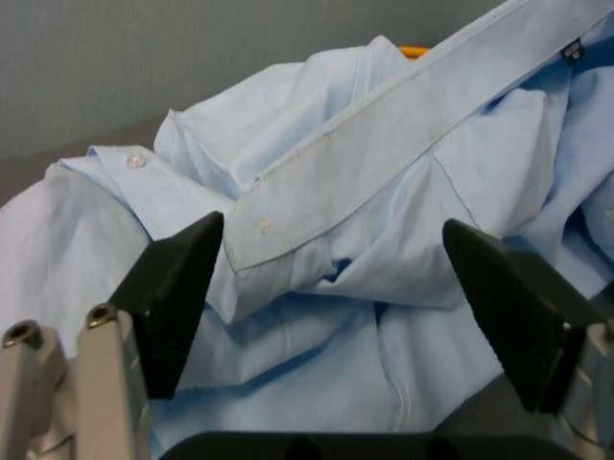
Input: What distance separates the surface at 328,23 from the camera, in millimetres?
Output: roughly 519 millimetres
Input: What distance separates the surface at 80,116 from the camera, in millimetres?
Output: roughly 426 millimetres
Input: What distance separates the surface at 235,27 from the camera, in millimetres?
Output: roughly 462 millimetres
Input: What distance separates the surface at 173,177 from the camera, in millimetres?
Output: roughly 193 millimetres
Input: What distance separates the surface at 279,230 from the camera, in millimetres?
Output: roughly 146 millimetres
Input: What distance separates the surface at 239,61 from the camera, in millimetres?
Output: roughly 485 millimetres
